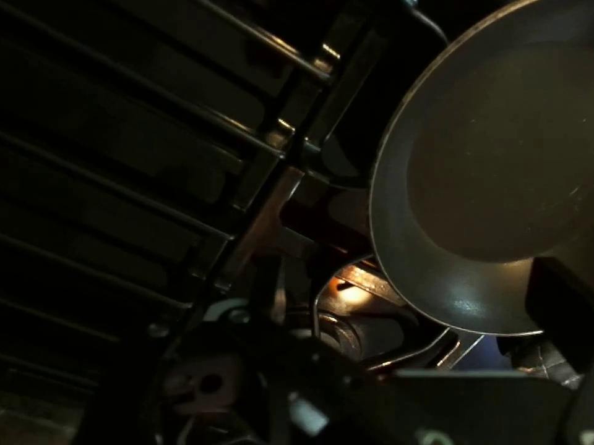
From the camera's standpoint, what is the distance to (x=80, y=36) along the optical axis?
25.7 cm

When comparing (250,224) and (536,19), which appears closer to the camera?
(536,19)

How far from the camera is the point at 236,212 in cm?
30.7

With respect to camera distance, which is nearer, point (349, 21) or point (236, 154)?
point (349, 21)

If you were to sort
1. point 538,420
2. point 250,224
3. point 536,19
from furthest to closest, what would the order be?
point 250,224
point 536,19
point 538,420

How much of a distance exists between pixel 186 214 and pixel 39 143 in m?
0.10

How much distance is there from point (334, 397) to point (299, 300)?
27.8cm

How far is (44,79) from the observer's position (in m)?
0.27

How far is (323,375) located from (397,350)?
0.30 metres

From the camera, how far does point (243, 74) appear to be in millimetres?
269

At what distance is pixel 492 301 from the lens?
29.3 cm

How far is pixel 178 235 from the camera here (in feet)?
1.06

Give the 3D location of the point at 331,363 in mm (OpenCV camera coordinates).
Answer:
(7, 28, 89)

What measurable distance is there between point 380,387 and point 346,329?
1.010 ft

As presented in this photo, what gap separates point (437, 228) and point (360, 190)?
5.8 cm

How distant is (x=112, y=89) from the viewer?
0.27 meters

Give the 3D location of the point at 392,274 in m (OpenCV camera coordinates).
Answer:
(0.055, 0.030, 0.258)

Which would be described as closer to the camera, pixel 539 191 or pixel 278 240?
pixel 539 191

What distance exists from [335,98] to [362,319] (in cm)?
18.9

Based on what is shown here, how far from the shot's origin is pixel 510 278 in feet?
0.98

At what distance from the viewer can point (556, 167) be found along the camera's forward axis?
266 millimetres

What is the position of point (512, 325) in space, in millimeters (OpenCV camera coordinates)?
(138, 66, 286)

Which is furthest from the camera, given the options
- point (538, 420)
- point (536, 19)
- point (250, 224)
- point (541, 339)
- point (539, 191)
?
point (541, 339)
